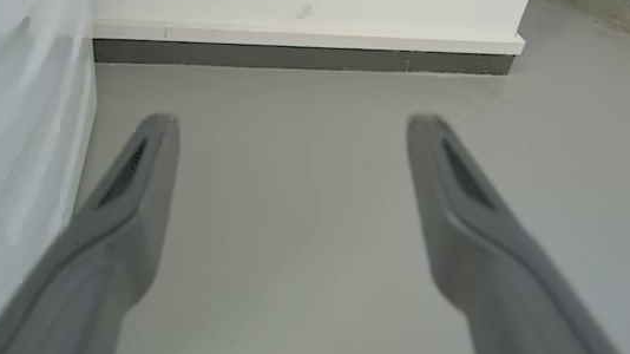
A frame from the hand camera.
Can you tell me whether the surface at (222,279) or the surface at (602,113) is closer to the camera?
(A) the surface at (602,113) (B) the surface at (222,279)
B
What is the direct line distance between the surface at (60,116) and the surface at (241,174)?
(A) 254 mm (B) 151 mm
A
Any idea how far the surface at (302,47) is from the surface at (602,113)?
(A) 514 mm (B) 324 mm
A
